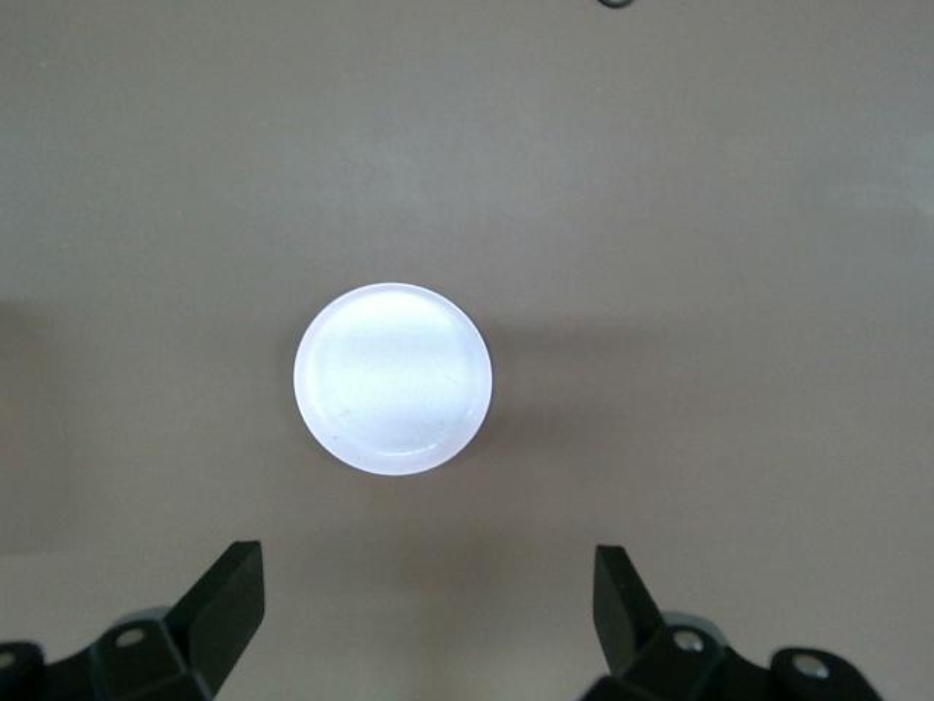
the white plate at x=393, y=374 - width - 18.6 centimetres
